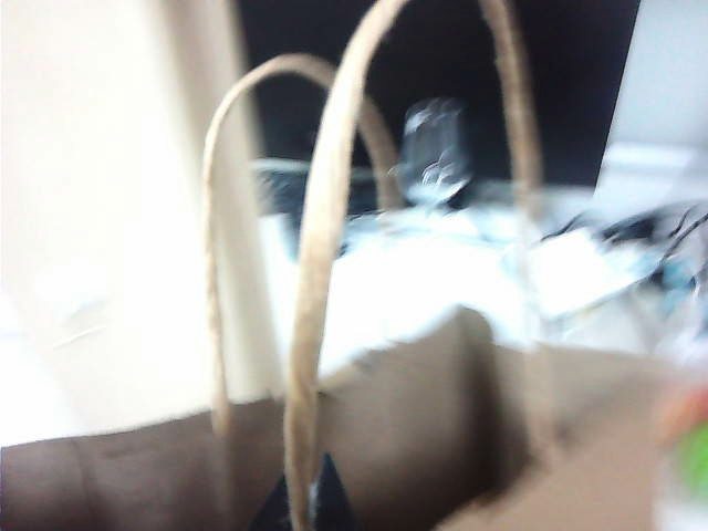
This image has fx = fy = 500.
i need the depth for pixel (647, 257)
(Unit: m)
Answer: approximately 0.726 m
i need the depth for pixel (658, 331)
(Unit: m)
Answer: approximately 0.634 m
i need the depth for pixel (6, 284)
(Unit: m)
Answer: approximately 0.338 m
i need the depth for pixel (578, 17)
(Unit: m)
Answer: approximately 0.566 m
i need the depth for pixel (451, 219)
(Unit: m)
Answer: approximately 0.784 m
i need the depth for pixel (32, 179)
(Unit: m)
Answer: approximately 0.277 m
